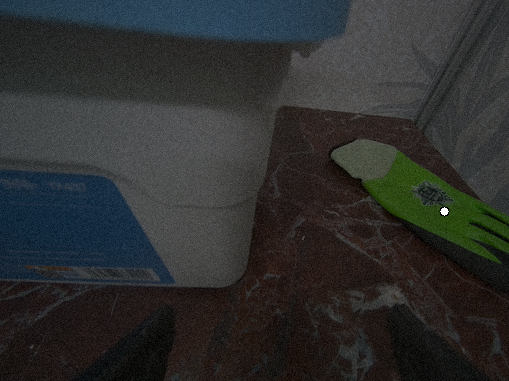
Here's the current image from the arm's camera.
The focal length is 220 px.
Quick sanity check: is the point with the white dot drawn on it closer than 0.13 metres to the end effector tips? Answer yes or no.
No.
